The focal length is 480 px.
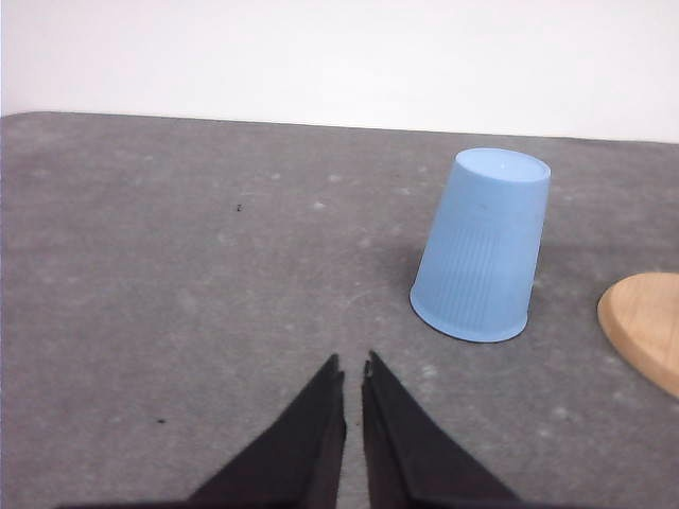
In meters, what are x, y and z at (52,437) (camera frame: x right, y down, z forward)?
(-0.148, 0.091, 0.238)

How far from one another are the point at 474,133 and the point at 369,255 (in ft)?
1.369

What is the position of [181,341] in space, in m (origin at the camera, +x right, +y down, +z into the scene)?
(-0.107, 0.055, 0.303)

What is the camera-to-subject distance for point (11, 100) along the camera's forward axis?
0.676 m

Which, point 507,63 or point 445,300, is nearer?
point 445,300

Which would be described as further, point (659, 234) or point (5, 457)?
point (659, 234)

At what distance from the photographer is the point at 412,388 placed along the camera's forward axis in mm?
284

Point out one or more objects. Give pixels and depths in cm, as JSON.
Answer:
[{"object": "upturned cup", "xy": [483, 247], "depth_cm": 30.0}]

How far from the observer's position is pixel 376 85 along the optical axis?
0.695 metres

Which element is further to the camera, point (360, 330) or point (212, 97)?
point (212, 97)

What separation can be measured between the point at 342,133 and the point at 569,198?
1.055 ft

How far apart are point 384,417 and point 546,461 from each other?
7.73 inches

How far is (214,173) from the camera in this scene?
53.5 cm

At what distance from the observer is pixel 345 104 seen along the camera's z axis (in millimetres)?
707

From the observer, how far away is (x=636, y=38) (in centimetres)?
68.0

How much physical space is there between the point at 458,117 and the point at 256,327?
52.9 centimetres

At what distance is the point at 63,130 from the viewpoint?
0.618 metres

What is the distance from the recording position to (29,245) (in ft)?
1.261
